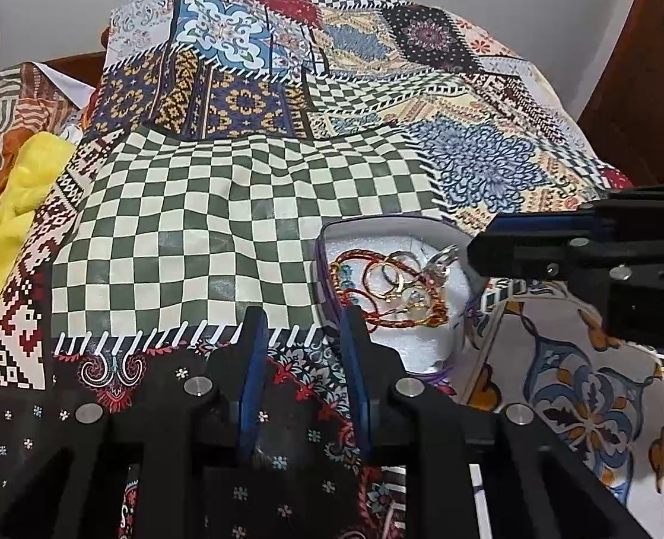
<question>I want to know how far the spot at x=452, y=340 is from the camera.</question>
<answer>173 mm</answer>
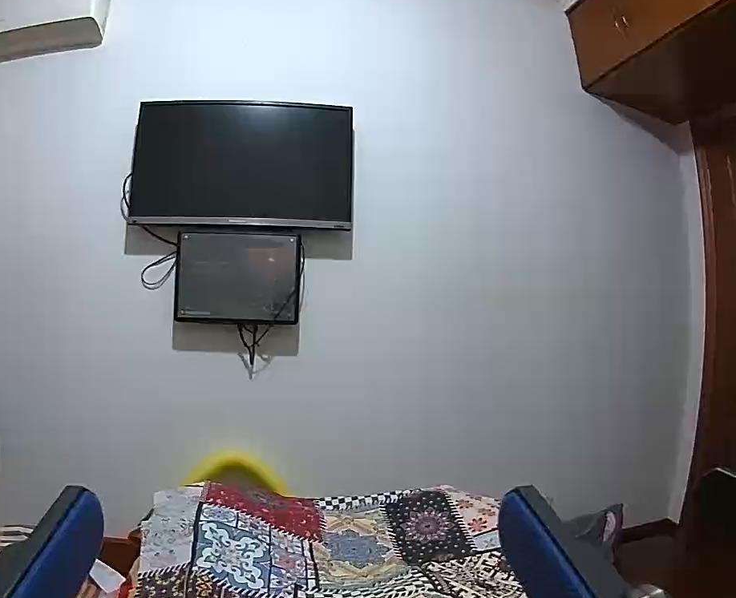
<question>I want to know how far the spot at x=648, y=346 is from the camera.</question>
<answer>1978 mm</answer>
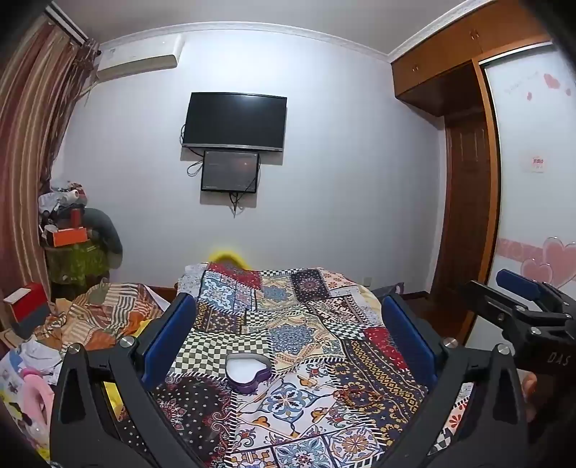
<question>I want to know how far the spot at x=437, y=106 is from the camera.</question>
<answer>1587 mm</answer>
